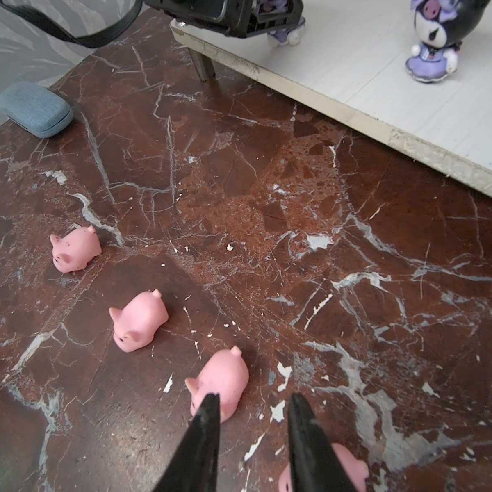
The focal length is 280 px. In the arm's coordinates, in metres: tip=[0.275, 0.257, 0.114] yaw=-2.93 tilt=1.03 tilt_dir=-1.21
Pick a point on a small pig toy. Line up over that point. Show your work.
Small pig toy: pixel (223, 378)
Where the gripper would land: (285, 416)
Gap right in the image ~ -0.034 m
Gap up in the image ~ 0.021 m
Image right, in the arm's axes = (cos(yaw), sin(yaw)) = (cos(-2.93), sin(-2.93)) = (-0.978, -0.210)
Image up, in the arm's axes = (-sin(yaw), cos(yaw)) = (0.210, -0.978)
Move = gap right * image right + gap up * image up = -0.034 * (-0.978, -0.210) + 0.021 * (0.210, -0.978) = (0.038, -0.013) m
Goal = tip + move = (0.275, 0.257) + (0.038, -0.013) = (0.313, 0.244) m
Distance to move = sqrt(0.038**2 + (-0.013)**2) = 0.040 m
Lined up before the move (within 0.02 m)? 0.040 >= 0.02, so no
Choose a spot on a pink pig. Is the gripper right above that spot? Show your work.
Pink pig: pixel (76, 250)
Where the gripper would land: (285, 416)
Gap right in the image ~ -0.186 m
Gap up in the image ~ 0.131 m
Image right, in the arm's axes = (cos(yaw), sin(yaw)) = (cos(-2.93), sin(-2.93)) = (-0.978, -0.210)
Image up, in the arm's axes = (-sin(yaw), cos(yaw)) = (0.210, -0.978)
Move = gap right * image right + gap up * image up = -0.186 * (-0.978, -0.210) + 0.131 * (0.210, -0.978) = (0.209, -0.089) m
Goal = tip + move = (0.275, 0.257) + (0.209, -0.089) = (0.484, 0.168) m
Distance to move = sqrt(0.209**2 + (-0.089)**2) = 0.227 m
Lined up (within 0.02 m)? 0.227 >= 0.02, so no
